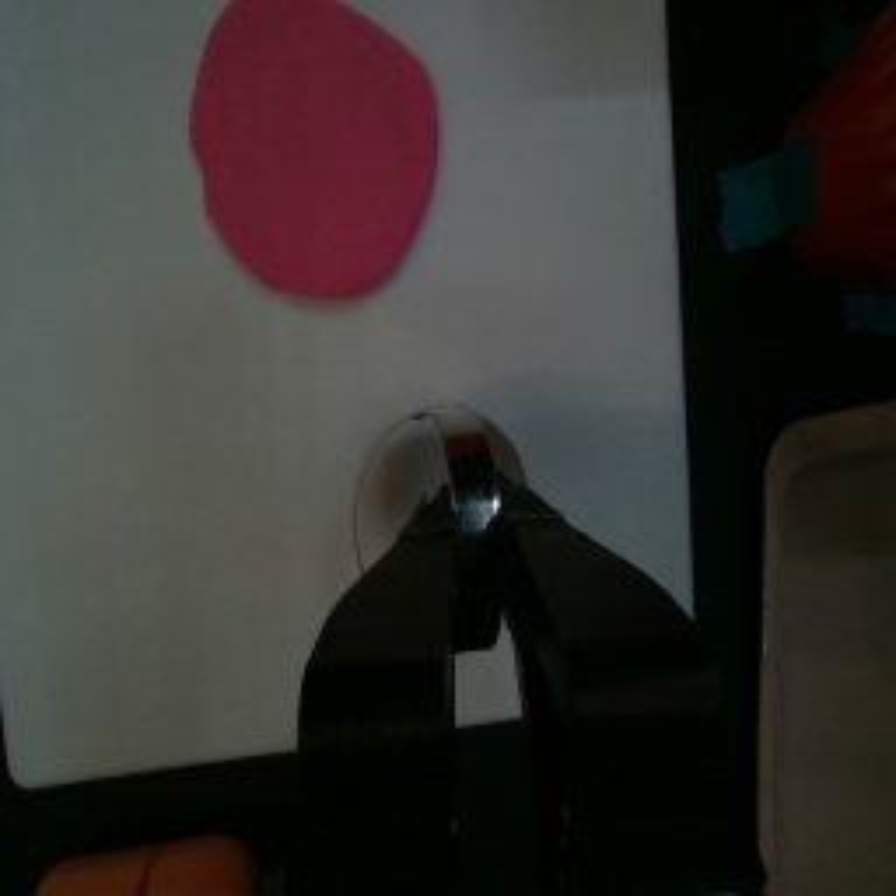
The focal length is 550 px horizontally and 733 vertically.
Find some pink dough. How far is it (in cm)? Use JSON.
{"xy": [316, 148], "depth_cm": 19.1}
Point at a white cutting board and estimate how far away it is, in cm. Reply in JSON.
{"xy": [141, 526], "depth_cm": 20.0}
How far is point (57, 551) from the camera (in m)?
0.200
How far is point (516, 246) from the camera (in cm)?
20.4
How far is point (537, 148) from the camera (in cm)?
19.7
